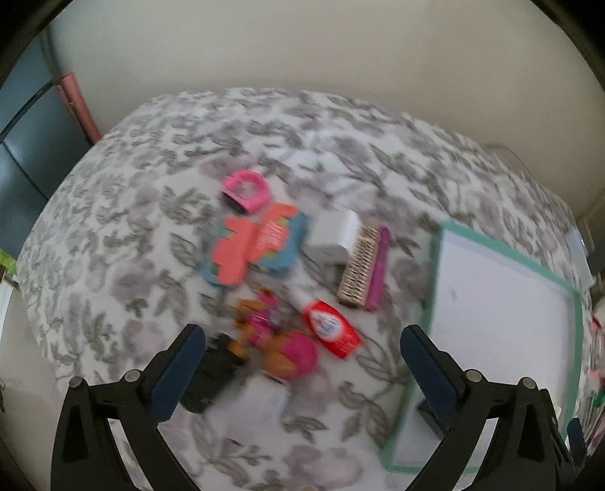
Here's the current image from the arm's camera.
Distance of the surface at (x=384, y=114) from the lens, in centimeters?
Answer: 36.4 cm
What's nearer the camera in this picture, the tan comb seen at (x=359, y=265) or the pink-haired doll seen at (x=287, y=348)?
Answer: the pink-haired doll
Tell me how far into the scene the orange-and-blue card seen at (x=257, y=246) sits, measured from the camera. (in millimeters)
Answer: 210 mm
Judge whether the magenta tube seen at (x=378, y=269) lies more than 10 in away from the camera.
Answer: no
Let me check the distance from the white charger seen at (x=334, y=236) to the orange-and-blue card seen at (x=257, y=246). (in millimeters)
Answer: 71 mm
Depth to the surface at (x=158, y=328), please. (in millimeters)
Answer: 189 mm
